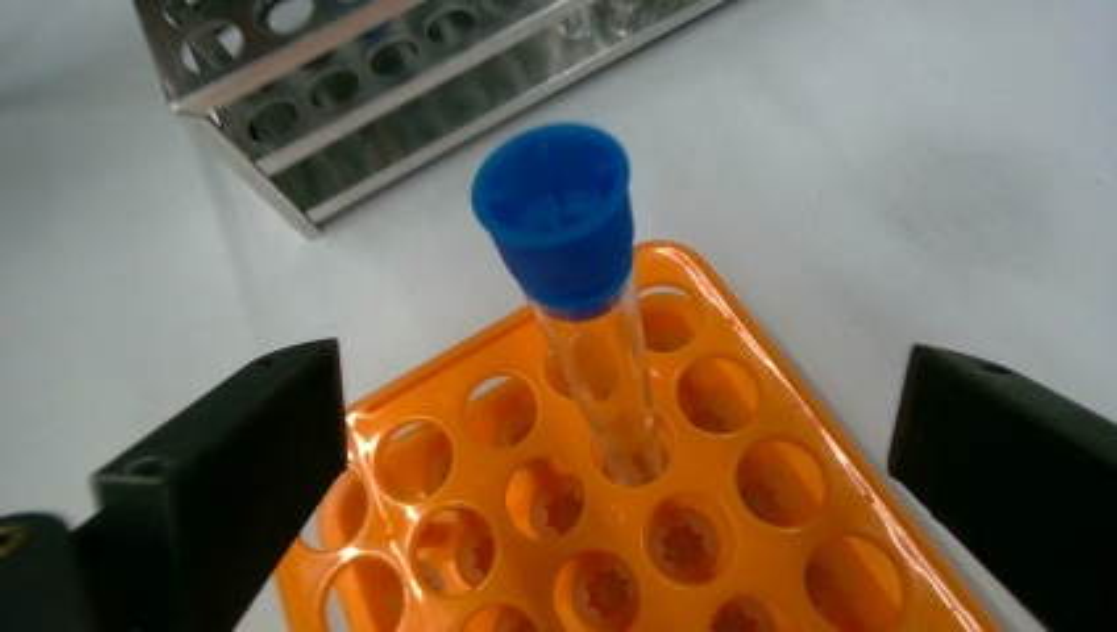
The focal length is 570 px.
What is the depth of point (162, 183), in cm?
25.2
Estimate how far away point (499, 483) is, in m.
0.128
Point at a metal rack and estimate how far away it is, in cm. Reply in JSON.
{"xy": [335, 90], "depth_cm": 19.6}
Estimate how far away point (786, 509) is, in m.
0.120
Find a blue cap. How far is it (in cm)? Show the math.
Pixel: (551, 209)
Edge pixels: (545, 128), (561, 312)
Apparent span = sqrt((561 - 545)**2 + (312 - 128)**2) = 185 px
Real span ~ 2.0 cm
Distance from the camera = focal length * real span / apparent span = 570 * 2.0 / 185 = 6.2 cm
